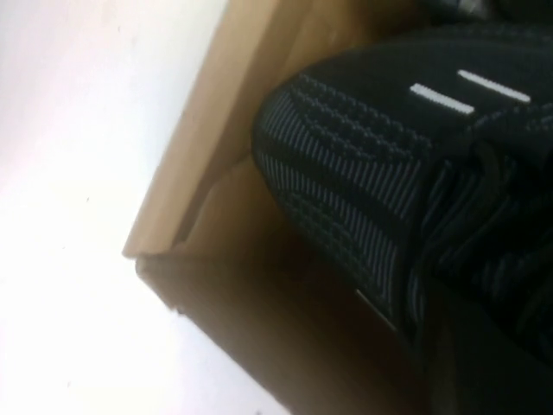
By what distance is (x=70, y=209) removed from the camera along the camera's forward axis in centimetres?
48.8

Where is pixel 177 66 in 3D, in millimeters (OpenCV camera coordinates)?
(-76, -122, 432)

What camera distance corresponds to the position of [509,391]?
0.070 metres

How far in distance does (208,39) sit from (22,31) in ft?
1.087

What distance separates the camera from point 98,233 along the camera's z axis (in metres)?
0.455

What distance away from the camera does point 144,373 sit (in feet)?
1.267

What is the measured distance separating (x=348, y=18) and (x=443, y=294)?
0.165m

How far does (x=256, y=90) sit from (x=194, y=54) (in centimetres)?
22.6

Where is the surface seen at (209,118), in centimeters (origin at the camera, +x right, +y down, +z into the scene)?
(-2.4, -3.9, 21.2)

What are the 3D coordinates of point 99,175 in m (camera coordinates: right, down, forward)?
(-0.153, -0.035, 0.471)

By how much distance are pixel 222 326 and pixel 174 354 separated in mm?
194

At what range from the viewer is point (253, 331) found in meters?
0.202

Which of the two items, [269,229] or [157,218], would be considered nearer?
[157,218]

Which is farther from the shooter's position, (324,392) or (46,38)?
(46,38)

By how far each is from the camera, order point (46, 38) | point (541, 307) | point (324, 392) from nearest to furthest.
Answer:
point (541, 307), point (324, 392), point (46, 38)

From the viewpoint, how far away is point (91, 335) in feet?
1.425

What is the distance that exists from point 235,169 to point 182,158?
2.6cm

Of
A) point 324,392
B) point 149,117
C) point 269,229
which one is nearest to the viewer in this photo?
point 324,392

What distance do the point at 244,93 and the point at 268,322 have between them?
9.5cm

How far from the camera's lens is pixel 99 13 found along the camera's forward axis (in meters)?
0.524

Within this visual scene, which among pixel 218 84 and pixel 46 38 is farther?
pixel 46 38

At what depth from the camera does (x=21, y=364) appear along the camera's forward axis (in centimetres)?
48.9

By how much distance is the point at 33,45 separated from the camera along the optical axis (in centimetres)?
59.8
